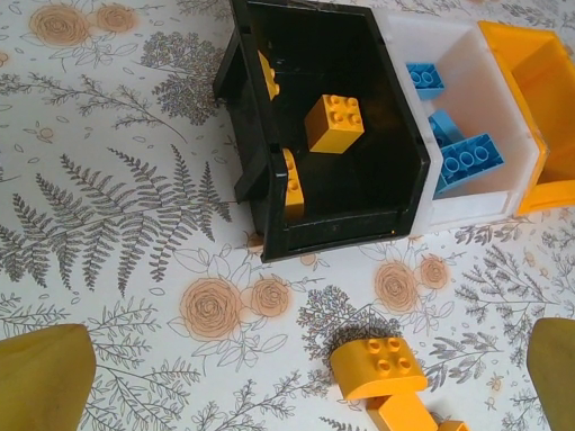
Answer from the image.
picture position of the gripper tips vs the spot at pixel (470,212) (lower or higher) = lower
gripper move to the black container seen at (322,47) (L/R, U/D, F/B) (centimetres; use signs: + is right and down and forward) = [+1, -1, +31]
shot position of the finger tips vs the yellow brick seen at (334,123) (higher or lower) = lower
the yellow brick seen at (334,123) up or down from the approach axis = down
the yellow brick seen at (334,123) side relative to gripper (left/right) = right
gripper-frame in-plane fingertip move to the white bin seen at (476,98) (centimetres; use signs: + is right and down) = [+16, +4]
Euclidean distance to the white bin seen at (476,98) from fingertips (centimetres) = 37
